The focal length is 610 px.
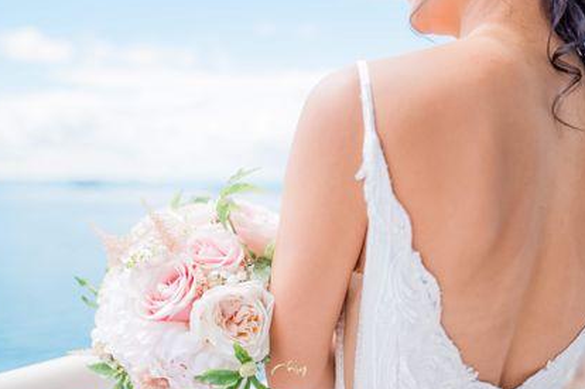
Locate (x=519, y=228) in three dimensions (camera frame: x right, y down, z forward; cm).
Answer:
(25, 4, 65)

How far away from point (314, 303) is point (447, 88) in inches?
10.7

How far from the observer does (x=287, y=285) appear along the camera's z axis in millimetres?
671

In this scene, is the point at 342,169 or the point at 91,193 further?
the point at 91,193

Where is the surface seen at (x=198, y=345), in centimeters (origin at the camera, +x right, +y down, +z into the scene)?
(-11, 17, 69)

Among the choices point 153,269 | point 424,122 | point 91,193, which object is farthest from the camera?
point 91,193

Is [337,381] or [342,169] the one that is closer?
[342,169]

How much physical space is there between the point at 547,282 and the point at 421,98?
0.96 ft

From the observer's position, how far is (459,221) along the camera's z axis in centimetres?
62

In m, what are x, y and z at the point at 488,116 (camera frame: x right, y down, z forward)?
(0.20, -0.08, 0.62)

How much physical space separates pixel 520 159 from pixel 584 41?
0.20 metres

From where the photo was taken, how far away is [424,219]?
0.63 meters

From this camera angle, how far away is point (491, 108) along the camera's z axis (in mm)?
618

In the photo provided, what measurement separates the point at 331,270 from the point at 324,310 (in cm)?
5

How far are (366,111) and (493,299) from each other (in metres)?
0.26

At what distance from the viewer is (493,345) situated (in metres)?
0.71

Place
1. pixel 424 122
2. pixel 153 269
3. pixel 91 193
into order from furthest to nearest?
pixel 91 193, pixel 153 269, pixel 424 122

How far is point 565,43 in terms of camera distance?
0.71 m

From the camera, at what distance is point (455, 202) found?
618 millimetres

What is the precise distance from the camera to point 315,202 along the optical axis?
64cm

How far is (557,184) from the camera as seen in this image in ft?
2.25

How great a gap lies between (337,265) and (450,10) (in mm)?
375

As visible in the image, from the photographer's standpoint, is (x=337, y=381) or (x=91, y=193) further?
(x=91, y=193)
